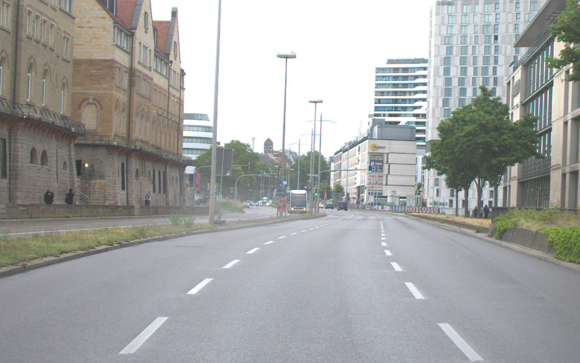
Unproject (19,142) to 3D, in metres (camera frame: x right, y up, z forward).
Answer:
(-16.27, 2.32, 77.08)

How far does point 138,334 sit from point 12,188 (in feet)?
212

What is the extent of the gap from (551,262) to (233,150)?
33677 mm

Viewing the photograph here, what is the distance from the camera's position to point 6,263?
20.0 metres

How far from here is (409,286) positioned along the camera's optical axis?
19.4 meters

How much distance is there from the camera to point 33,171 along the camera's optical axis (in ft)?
255

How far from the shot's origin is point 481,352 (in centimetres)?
1162

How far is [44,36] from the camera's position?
3151 inches

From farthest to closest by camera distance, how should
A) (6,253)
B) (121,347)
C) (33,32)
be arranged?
(33,32) > (6,253) > (121,347)

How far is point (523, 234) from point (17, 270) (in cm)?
1953

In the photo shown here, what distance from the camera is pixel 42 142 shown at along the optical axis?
80.0 metres

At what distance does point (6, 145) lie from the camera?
74.7 m

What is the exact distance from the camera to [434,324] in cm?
1372

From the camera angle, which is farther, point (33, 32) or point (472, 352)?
point (33, 32)

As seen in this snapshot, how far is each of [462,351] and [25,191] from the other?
6817 centimetres

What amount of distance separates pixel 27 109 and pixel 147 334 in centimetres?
6718

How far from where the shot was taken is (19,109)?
253 feet

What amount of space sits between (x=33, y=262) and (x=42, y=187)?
2351 inches

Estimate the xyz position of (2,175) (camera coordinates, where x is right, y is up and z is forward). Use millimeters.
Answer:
(-16503, 342, 73576)

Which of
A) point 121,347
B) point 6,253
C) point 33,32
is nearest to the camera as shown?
point 121,347

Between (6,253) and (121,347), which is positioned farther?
(6,253)

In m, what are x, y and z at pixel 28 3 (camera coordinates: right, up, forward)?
(-15.98, 10.80, 78.14)
